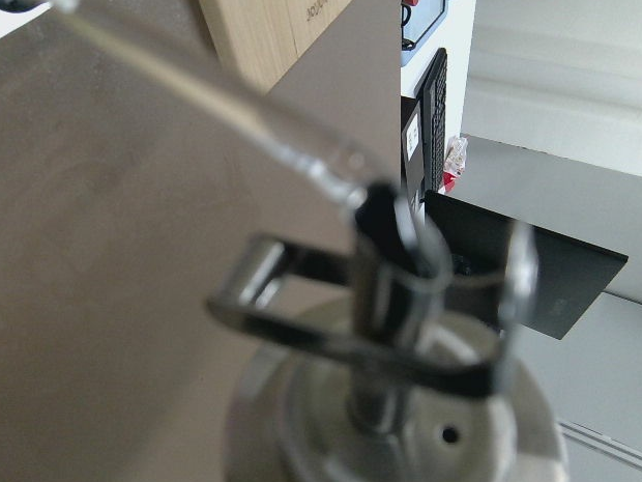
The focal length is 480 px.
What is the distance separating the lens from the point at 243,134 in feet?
1.163

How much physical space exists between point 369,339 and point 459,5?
3.580ft

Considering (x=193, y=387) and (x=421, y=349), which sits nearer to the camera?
(x=421, y=349)

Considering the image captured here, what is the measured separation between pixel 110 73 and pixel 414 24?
2.151 feet

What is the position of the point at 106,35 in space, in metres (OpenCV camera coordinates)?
(-0.109, -0.104, 0.242)

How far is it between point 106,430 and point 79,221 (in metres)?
0.166

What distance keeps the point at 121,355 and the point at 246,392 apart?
151 millimetres

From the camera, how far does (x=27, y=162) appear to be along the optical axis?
0.229m

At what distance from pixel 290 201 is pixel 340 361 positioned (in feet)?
1.023

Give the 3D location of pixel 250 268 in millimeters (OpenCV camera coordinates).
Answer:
(-30, 12, 206)

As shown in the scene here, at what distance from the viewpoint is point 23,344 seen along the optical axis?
0.260m

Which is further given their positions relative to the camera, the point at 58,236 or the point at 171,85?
the point at 171,85

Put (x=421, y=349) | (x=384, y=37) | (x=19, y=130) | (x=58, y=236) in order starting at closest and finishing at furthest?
(x=421, y=349)
(x=19, y=130)
(x=58, y=236)
(x=384, y=37)

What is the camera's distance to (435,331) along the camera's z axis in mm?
199

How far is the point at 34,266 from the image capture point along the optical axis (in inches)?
9.88

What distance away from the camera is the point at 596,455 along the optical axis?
120.1cm

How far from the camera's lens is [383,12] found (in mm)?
513

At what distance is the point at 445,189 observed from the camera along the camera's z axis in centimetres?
151.1

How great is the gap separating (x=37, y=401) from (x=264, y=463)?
6.64 inches

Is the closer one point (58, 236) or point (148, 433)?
point (58, 236)

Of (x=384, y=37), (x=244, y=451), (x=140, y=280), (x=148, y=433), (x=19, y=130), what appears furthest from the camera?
(x=384, y=37)

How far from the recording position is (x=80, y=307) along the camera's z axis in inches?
11.25

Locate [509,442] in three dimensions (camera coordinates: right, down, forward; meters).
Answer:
(0.078, 0.083, 0.198)
